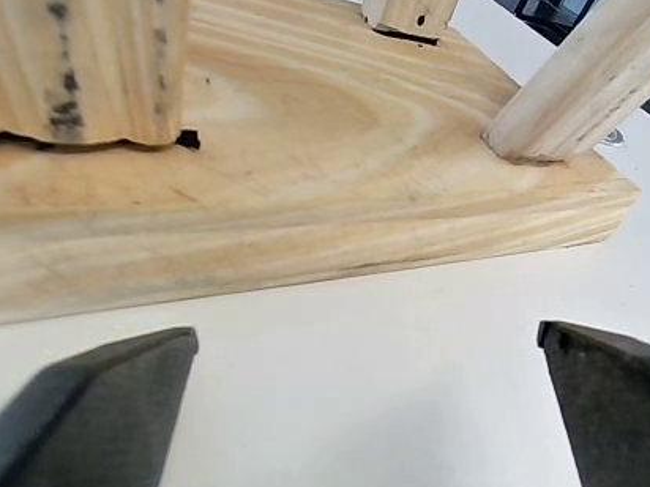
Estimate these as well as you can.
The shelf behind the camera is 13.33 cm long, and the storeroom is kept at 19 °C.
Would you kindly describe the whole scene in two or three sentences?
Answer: A thick, pale wooden board with visible grain lies on a white surface, with several wooden pieces standing up from it. One of these, on the right, is rounded and leans at an angle, while the one on the left is blocky with dark marks. Two dark gripper fingers reach in from the lower corners, with open space between them.
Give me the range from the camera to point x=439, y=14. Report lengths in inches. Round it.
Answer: 10 in
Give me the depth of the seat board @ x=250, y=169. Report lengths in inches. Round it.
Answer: 5 in
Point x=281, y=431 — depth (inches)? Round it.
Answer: 4 in
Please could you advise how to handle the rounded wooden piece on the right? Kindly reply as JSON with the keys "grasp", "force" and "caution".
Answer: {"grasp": "close around the sides of the rounded shaft", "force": "moderate and steady", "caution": "avoid twisting or bending it where it meets the wood below"}
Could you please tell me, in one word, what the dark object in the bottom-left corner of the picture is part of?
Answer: Gripper
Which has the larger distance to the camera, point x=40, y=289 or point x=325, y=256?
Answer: point x=325, y=256
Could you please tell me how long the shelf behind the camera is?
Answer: The shelf behind the camera is 13.33 cm long.
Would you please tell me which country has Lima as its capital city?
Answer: Lima is the capital city of Peru.
